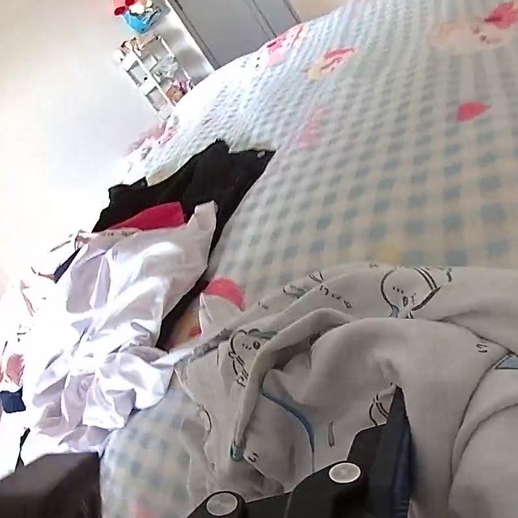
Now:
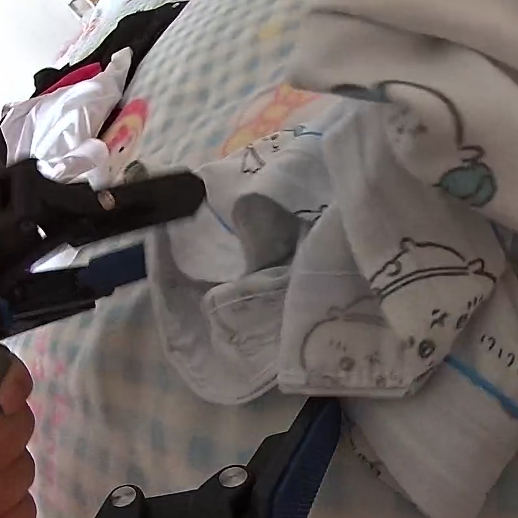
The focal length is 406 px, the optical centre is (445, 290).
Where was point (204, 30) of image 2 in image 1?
[302, 215]
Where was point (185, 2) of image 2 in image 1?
[271, 153]
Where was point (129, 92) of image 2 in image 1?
[216, 264]
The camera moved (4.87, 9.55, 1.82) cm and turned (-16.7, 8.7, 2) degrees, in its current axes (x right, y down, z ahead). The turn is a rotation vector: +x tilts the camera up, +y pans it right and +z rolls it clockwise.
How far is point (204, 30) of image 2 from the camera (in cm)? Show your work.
Same point in image 1: (302, 215)
Lens distortion: too large to triangulate
Depth by eye ≈ 29.4 cm
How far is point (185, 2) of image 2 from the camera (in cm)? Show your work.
Same point in image 1: (271, 153)
Lens distortion: too large to triangulate
Depth by eye ≈ 38.4 cm
